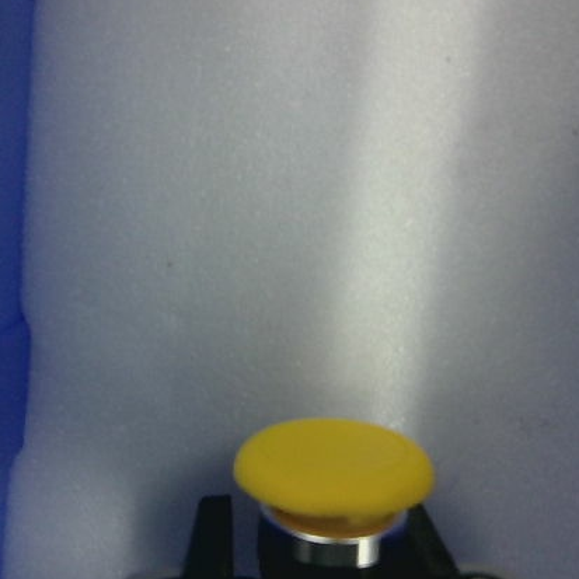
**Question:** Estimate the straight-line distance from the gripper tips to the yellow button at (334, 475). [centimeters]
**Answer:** Around 2.0 centimeters

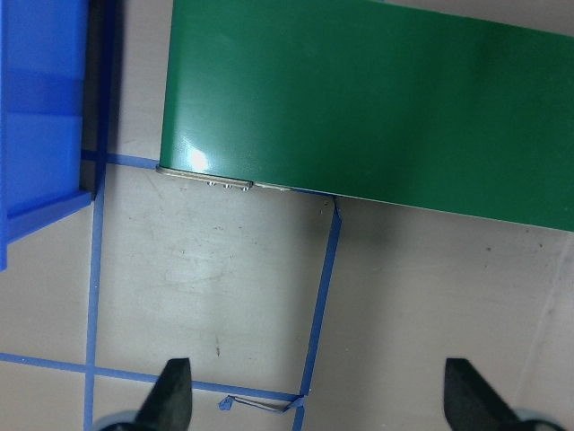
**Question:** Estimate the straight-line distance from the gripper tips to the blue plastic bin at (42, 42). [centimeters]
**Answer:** Around 31.3 centimeters

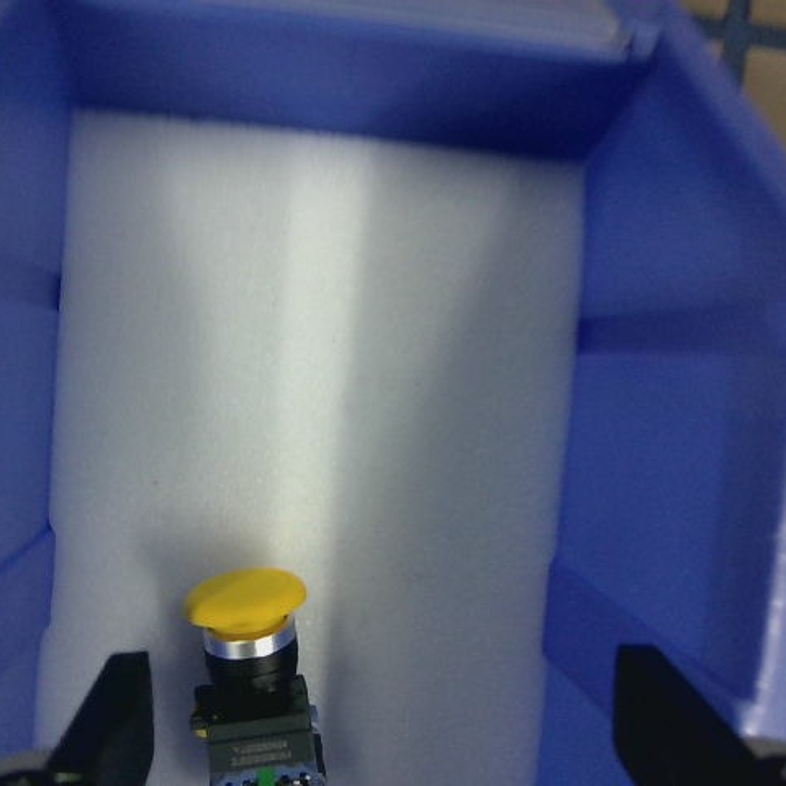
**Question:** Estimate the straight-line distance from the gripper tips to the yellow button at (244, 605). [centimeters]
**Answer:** Around 9.6 centimeters

